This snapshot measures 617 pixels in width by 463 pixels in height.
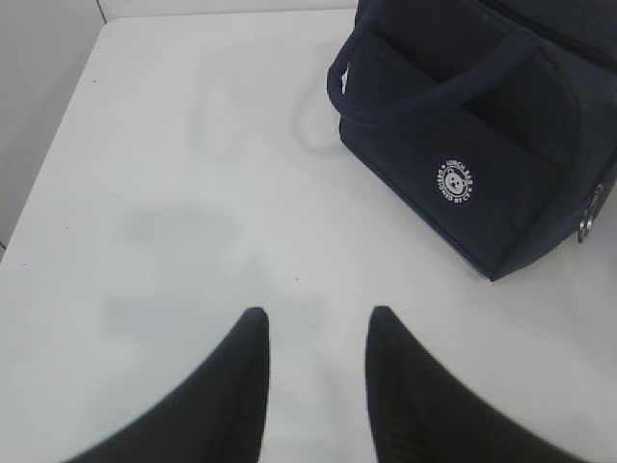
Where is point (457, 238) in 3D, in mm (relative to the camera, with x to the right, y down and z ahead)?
(125, 19, 400)

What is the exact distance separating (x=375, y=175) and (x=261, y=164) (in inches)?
4.61

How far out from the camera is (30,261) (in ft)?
1.39

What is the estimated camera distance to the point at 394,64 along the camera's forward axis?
379 millimetres

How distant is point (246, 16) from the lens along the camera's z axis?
2.175ft

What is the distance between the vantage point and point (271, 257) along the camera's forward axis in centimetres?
42.1

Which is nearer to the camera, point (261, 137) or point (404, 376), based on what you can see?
point (404, 376)

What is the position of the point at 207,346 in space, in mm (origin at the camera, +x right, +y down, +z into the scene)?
(-79, 102, 371)

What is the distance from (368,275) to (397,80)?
0.534 feet

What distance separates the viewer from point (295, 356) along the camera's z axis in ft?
1.20

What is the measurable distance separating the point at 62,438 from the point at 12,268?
16.6 cm

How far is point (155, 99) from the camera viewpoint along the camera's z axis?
0.56 meters

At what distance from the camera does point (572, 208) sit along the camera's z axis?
332mm

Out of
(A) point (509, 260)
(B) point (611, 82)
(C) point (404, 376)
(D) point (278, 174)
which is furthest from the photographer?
(D) point (278, 174)

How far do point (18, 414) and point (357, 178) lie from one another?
1.114 ft

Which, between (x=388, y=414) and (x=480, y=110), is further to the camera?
(x=480, y=110)

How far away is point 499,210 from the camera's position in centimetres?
34.7

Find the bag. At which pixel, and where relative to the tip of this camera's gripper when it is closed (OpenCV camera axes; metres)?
[481,146], offset (0.118, -0.084, 0.214)

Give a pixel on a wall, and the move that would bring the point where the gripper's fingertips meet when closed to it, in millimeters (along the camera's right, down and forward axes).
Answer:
(38, 95), offset (-352, -190, 498)
